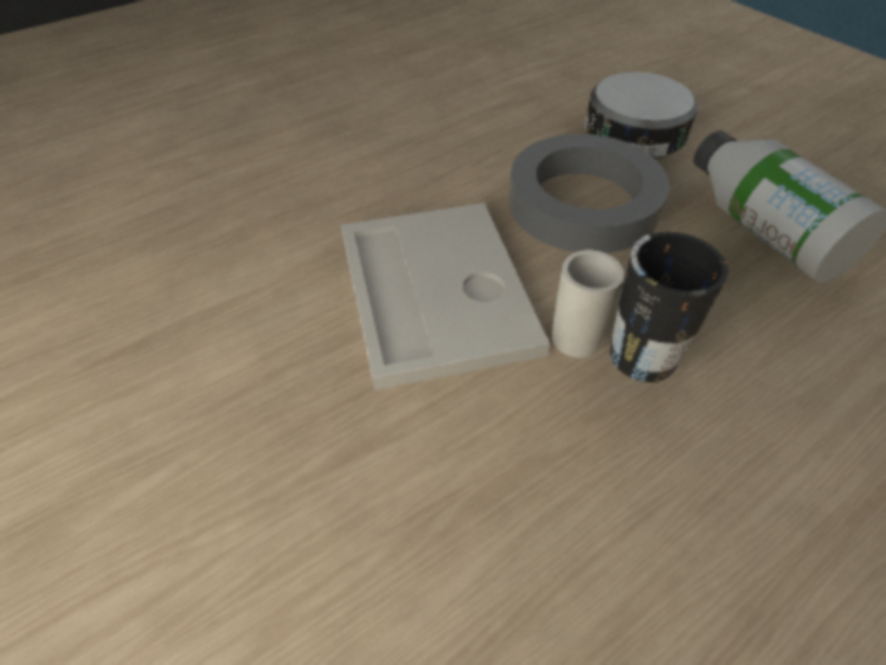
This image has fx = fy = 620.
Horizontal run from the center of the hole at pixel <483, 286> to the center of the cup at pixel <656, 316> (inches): 4.1
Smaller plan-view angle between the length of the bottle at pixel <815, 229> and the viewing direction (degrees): 27
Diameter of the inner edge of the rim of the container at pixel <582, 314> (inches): 1.1
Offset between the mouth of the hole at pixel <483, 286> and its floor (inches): 0.2
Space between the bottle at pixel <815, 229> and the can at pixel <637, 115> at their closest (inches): 1.3
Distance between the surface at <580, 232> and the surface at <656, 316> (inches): 4.7
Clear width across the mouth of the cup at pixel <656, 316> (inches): 1.6
